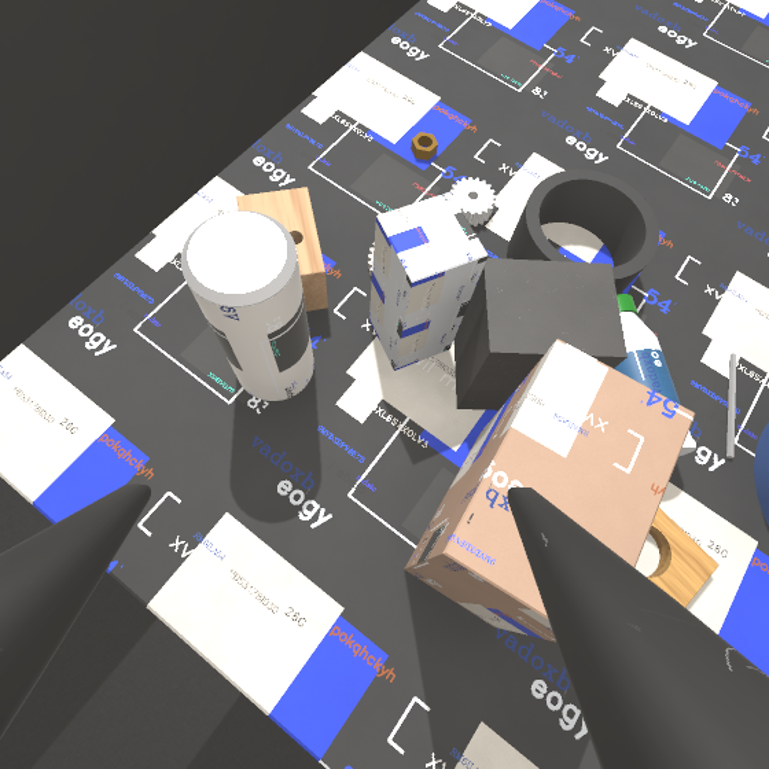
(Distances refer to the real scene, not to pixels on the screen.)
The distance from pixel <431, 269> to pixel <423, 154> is 217 mm.
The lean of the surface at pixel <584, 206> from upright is 0°.
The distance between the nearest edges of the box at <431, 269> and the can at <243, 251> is 48 mm.
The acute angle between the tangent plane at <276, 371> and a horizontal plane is 90°.
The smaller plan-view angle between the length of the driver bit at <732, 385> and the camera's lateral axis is 74°.
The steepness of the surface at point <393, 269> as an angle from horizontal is 90°.
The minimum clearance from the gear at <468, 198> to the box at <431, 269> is 77 mm.
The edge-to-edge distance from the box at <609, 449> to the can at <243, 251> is 117 mm.
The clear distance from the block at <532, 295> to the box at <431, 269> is 3 mm.
